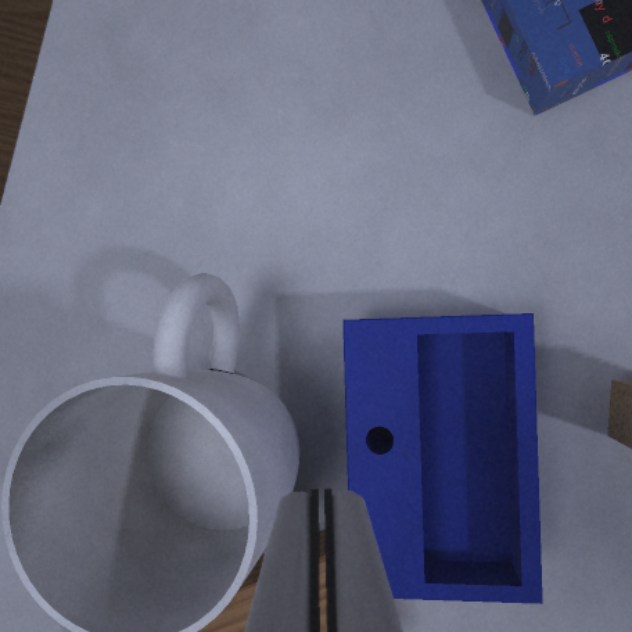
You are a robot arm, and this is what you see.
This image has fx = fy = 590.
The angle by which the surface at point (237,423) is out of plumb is 0°.
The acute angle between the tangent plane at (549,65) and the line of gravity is 89°.
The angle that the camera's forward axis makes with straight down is 10°.
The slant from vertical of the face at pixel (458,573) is 0°.
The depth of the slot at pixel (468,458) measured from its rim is 2 centimeters.
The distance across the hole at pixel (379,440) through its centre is 1 centimeter.
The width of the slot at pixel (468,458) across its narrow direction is 3 centimeters.
